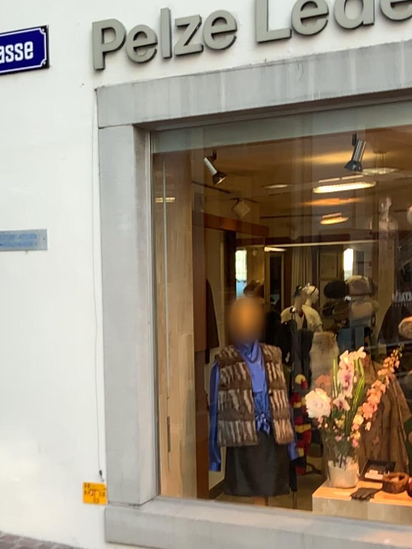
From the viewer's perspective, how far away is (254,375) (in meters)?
4.58

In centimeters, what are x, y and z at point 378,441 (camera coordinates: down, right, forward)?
(90, 92, 445)

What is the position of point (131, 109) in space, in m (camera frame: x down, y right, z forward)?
(-0.80, -0.37, 4.05)

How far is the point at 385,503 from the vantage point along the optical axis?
13.2 feet

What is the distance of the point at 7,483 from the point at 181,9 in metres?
2.58

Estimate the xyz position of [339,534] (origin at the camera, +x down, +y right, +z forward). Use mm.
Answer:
(1156, 595, 3632)

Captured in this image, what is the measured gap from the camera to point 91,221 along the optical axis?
13.5ft

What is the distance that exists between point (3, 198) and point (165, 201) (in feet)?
2.83

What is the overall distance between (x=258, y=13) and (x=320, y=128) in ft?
1.90

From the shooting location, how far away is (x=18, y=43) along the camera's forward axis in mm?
4274

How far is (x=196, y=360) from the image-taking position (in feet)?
15.5

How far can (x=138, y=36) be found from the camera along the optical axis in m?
4.01

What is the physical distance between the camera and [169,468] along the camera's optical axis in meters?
4.48

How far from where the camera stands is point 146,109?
402cm

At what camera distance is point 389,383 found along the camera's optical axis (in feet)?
14.5
